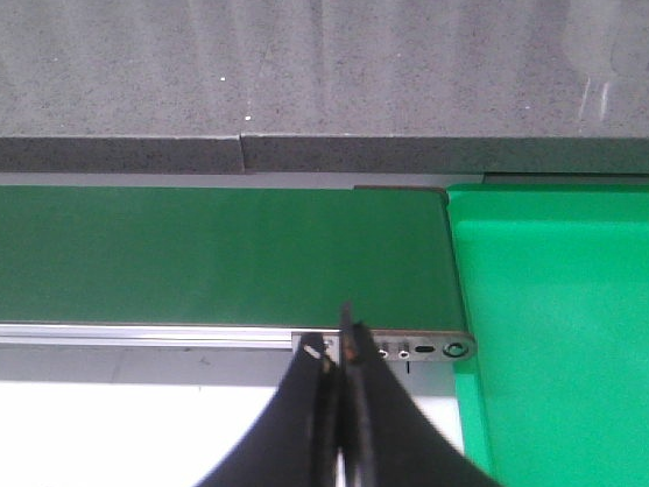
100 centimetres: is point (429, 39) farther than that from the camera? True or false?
False.

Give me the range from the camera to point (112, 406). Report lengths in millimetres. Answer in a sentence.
The distance between the lens and point (112, 406) is 423 millimetres.

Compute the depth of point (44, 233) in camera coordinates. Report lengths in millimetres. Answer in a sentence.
The distance between the lens and point (44, 233) is 455 millimetres.

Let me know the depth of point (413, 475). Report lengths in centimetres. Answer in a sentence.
Looking through the camera, point (413, 475) is about 6.8 centimetres away.

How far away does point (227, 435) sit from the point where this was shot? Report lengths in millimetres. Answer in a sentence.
From the viewpoint of this photo, point (227, 435) is 405 millimetres away.

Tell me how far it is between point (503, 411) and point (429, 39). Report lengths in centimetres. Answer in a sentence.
The direct distance between point (503, 411) and point (429, 39) works out to 43.1 centimetres.

